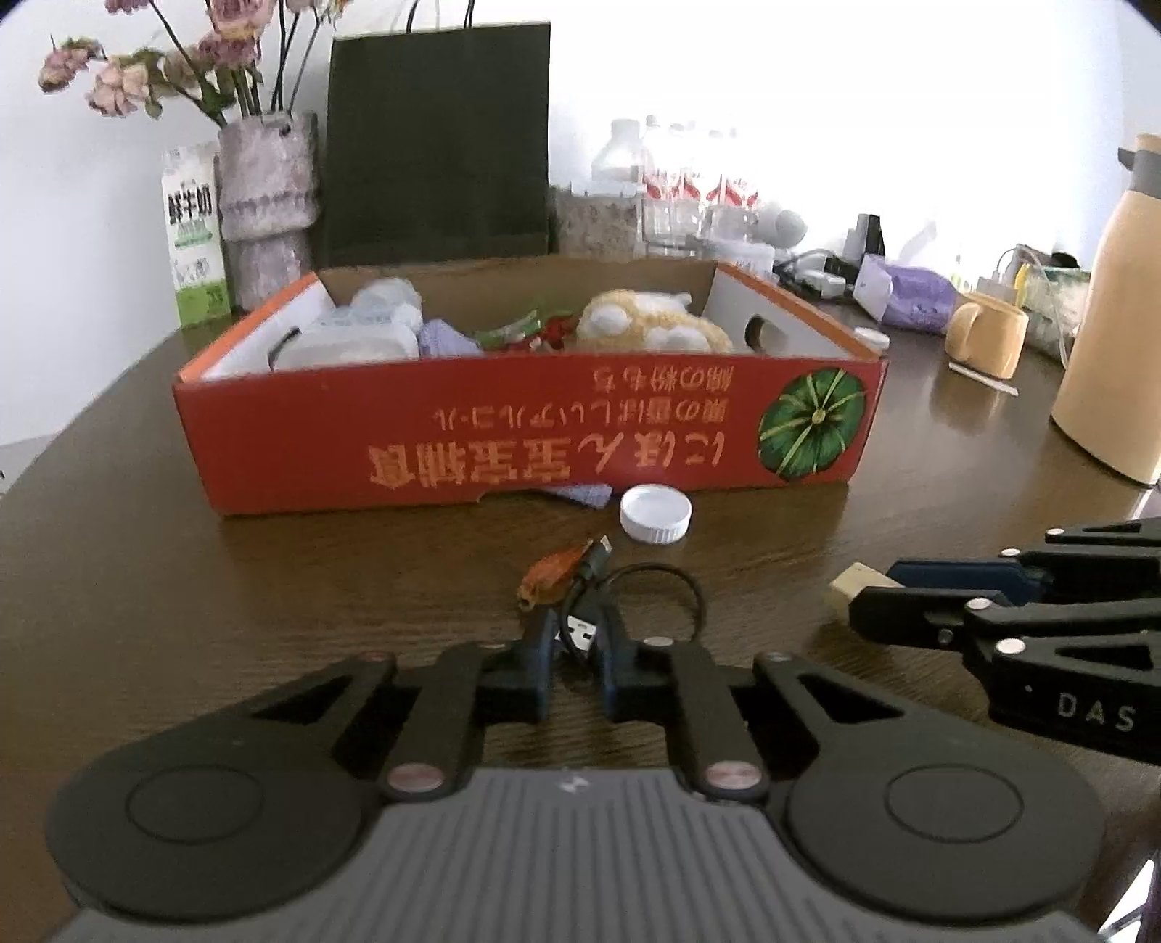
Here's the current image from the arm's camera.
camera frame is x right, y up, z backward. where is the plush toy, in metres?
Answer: (0.048, 0.098, -0.317)
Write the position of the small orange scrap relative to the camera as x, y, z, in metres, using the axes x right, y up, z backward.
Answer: (-0.009, -0.031, -0.188)
